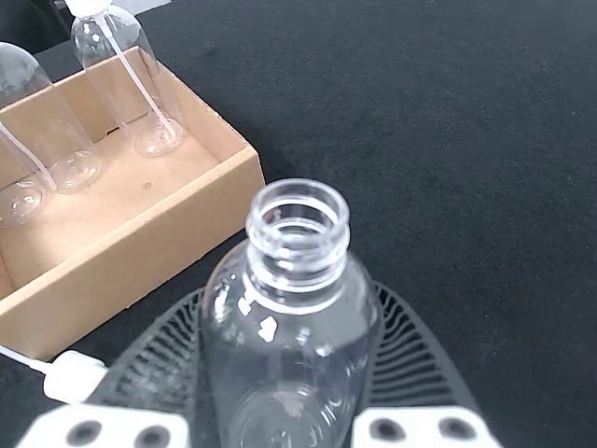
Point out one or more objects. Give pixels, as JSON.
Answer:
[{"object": "uncapped bottle", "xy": [294, 271]}]

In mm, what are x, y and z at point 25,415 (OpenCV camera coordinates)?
(-132, 97, 208)

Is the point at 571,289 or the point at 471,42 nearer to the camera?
the point at 571,289

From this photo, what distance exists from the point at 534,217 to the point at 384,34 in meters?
0.18

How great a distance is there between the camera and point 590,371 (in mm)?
188

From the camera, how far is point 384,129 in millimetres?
278

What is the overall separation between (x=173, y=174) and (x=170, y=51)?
0.14 meters

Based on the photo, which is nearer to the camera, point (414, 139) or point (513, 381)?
point (513, 381)

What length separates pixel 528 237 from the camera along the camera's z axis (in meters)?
0.23

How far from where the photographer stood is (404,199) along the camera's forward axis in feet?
0.81

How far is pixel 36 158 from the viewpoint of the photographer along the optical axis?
0.27m

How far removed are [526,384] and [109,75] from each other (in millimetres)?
271

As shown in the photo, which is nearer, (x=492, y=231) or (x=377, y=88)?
(x=492, y=231)

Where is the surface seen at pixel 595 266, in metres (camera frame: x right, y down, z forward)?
(0.152, 0.024, 0.213)

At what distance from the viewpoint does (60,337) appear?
208mm

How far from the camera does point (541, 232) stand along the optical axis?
0.23 metres

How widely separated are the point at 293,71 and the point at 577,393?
264 millimetres

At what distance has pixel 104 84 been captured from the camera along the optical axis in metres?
0.26
